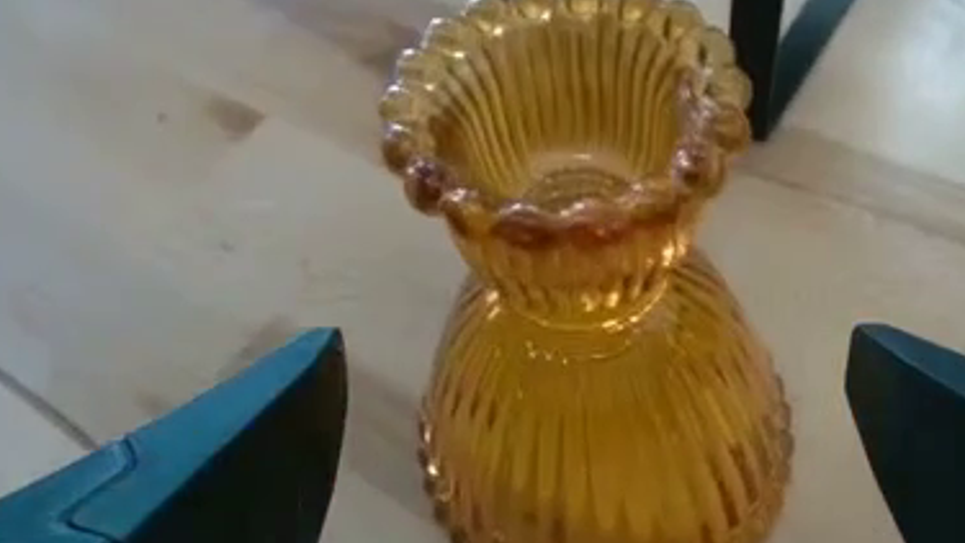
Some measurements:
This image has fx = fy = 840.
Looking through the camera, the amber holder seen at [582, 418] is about 12 cm away.
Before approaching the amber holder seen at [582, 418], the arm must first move 0 cm to the left and 1 cm down.
